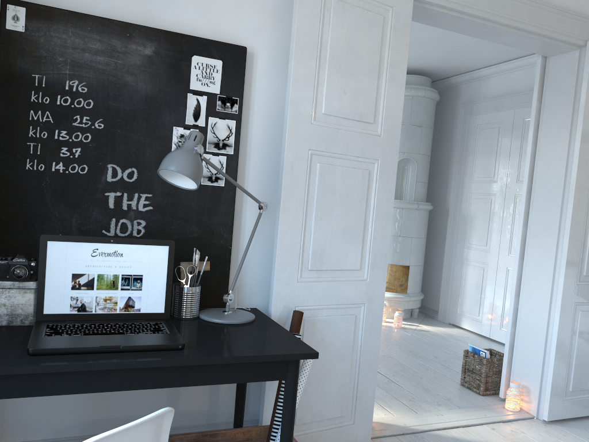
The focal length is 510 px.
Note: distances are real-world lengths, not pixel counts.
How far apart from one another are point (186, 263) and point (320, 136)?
0.83 meters

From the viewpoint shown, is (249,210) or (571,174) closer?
(249,210)

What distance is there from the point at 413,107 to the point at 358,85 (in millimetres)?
3425

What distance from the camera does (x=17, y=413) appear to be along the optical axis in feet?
6.79

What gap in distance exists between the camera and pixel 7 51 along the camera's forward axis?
1.89m

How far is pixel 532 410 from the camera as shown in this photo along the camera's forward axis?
3278 mm

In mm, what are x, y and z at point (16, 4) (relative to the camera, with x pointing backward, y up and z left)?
(-1892, 838, 1032)

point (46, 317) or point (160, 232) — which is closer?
point (46, 317)

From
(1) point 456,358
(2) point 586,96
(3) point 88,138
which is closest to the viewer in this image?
(3) point 88,138

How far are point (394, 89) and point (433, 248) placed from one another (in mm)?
3933

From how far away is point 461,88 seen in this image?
19.2 ft

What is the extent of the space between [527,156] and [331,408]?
7.04 feet

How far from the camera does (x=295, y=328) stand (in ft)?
7.39

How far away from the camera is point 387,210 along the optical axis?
258 centimetres

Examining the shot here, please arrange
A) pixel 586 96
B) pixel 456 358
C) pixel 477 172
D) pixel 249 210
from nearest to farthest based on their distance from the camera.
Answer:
pixel 249 210
pixel 586 96
pixel 456 358
pixel 477 172

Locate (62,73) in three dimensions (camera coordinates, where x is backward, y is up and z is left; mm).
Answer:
(-1972, 607, 897)

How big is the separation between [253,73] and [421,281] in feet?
13.6

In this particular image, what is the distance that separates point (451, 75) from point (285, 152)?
4283mm

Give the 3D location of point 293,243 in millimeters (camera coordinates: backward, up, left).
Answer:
(-2296, -58, 6)

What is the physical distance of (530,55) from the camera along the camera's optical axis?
4.83m

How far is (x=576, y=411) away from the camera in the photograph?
10.7ft

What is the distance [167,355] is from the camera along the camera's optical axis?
1.54m

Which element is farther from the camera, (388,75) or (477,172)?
(477,172)
